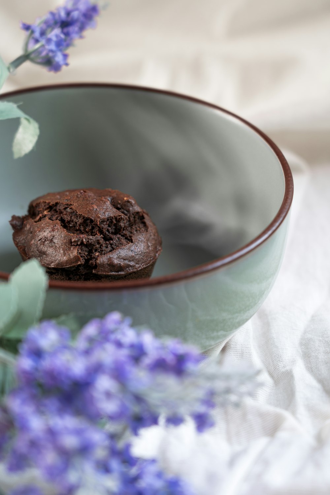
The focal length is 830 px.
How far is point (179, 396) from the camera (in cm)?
26.4
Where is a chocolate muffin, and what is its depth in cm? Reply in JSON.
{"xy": [88, 235], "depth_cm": 39.4}
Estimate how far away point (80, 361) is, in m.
0.265
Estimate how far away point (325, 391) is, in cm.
38.4
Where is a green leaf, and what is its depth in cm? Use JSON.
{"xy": [28, 296], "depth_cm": 30.5}
